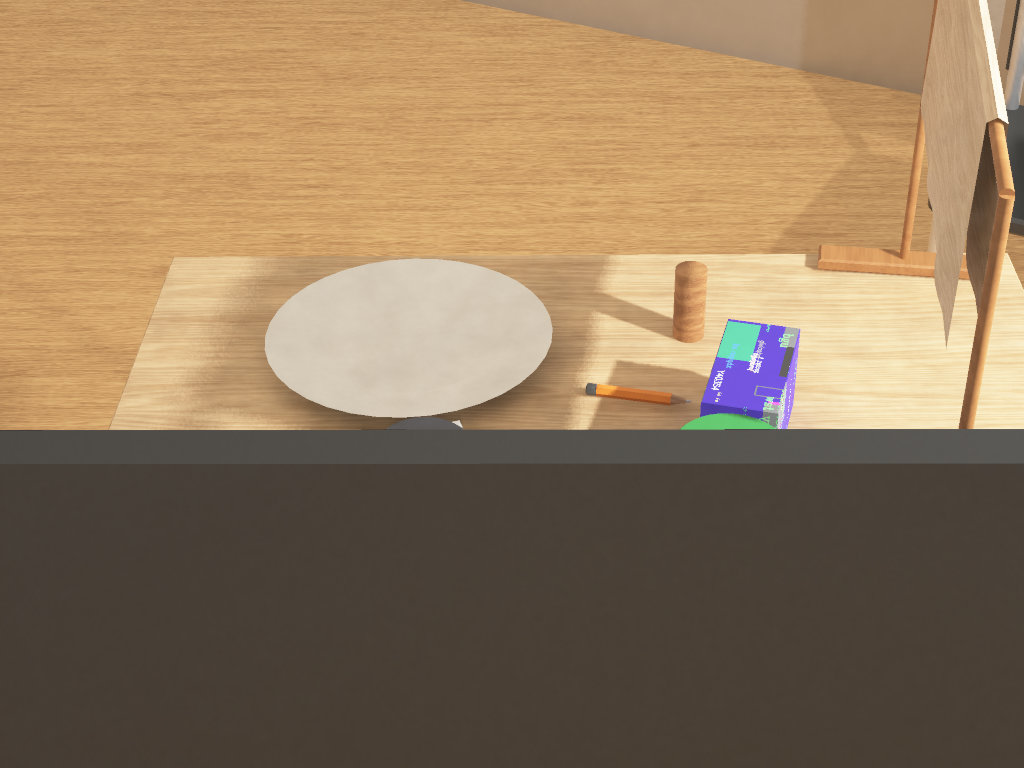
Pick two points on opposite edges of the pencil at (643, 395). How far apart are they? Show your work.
True size ≈ 8.9 cm
Opposite edges: (586, 388), (690, 401)
Size in pixels = √((690 − 586)² + (401 − 388)²) = 105 px
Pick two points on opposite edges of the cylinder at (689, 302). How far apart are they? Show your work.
True size ≈ 7.5 cm
Opposite edges: (687, 342), (692, 261)
Size in pixels = √((692 − 687)² + (342 − 261)²) = 81 px
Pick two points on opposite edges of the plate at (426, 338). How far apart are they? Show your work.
True size ≈ 25.5 cm
Opposite edges: (265, 338), (551, 338)
Size in pixels = 551 − 265 = 286 px
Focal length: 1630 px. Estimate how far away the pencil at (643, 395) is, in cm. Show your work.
Distance = focal length × true size ÷ size in pixels = 1630 × 8.9 ÷ 105 = 138.2 cm
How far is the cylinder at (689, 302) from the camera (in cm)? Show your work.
Distance = focal length × true size ÷ size in pixels = 1630 × 7.5 ÷ 81 = 150.9 cm
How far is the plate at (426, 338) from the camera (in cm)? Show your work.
Distance = focal length × true size ÷ size in pixels = 1630 × 25.5 ÷ 286 = 145.3 cm
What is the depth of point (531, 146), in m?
3.83
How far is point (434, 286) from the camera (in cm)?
153.3
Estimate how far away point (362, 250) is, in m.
3.45
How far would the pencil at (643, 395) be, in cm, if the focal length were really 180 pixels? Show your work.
Distance = focal length × true size ÷ size in pixels = 180 × 8.9 ÷ 105 = 15.3 cm
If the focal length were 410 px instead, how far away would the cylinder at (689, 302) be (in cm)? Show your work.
Distance = focal length × true size ÷ size in pixels = 410 × 7.5 ÷ 81 = 38.0 cm
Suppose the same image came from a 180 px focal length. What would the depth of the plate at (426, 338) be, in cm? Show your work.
Distance = focal length × true size ÷ size in pixels = 180 × 25.5 ÷ 286 = 16.0 cm
